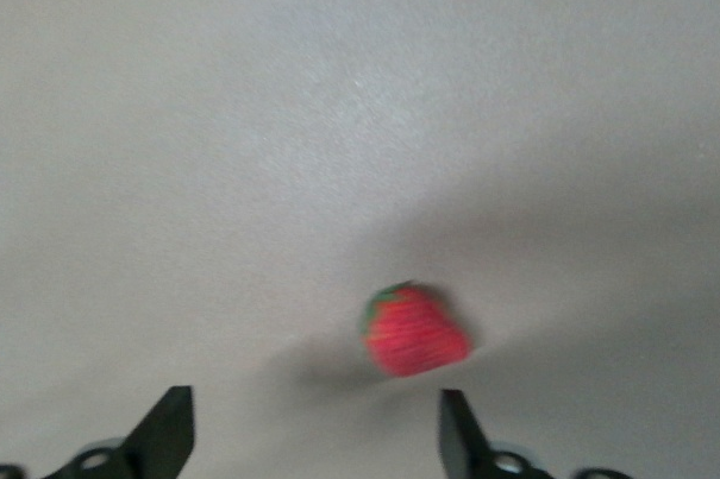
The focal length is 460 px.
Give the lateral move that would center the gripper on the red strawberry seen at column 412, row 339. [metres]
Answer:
About 0.034 m right.
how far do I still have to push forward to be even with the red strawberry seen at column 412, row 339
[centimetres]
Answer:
1.4 cm or so.
